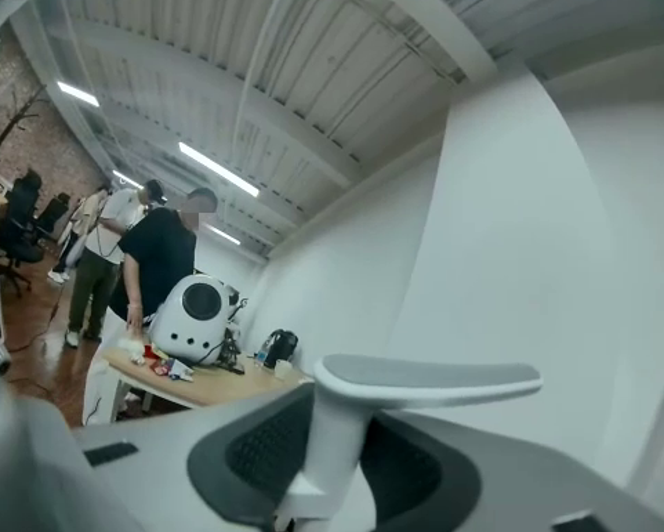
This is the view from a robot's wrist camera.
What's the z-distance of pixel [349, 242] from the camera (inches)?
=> Roughly 72.1 inches from the viewpoint.
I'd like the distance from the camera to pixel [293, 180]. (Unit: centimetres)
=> It's 312.3 centimetres away.
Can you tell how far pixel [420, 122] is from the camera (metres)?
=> Somewhere near 1.598 metres.
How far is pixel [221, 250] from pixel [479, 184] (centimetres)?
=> roughly 559.6 centimetres
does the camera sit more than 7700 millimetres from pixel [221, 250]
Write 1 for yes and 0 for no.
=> 0
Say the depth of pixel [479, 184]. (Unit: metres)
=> I'd estimate 0.582 metres.
